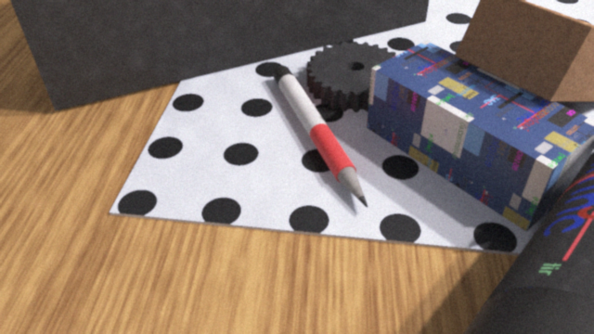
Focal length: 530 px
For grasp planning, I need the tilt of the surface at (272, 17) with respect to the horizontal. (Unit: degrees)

90

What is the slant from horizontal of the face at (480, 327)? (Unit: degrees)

60

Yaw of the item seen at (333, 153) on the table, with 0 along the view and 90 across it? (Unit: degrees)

19

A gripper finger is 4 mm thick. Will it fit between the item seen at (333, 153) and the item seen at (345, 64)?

yes

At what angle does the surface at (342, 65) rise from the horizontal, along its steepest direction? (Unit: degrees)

0

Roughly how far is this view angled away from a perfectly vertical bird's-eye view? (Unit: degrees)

47

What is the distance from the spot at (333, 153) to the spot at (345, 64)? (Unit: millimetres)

75

